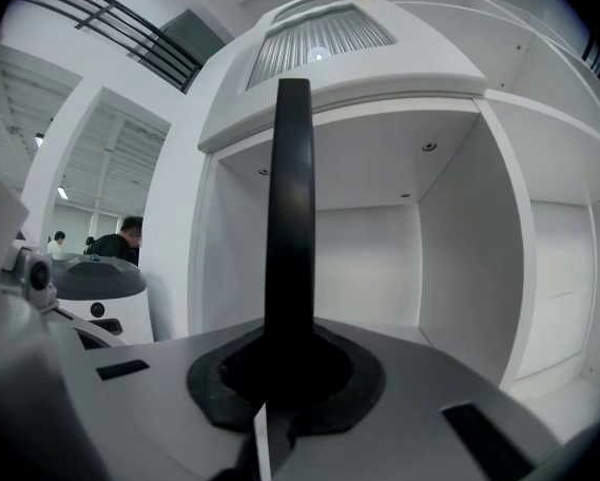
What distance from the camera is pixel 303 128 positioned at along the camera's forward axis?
0.066 meters

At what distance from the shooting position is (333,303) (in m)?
0.316

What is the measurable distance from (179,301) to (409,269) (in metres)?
0.834

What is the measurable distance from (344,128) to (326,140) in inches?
0.84

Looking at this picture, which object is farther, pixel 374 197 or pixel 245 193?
pixel 374 197

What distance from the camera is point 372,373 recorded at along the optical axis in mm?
42

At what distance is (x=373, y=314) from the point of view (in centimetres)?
27.9

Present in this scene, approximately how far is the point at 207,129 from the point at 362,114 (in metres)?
0.174

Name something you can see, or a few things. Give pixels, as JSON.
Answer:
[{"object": "person", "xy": [120, 243]}]

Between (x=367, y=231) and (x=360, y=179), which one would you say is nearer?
(x=360, y=179)

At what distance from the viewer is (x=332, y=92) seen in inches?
3.82

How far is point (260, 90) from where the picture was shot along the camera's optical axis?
0.125 m

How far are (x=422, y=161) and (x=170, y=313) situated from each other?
101.0 cm

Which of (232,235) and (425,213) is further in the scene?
(425,213)

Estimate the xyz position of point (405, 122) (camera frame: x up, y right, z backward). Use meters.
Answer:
(0.094, 0.086, -0.097)

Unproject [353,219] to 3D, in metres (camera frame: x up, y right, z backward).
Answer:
(0.042, 0.111, -0.319)

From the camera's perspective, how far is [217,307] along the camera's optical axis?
0.521 feet

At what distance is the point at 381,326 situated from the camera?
26.2 cm
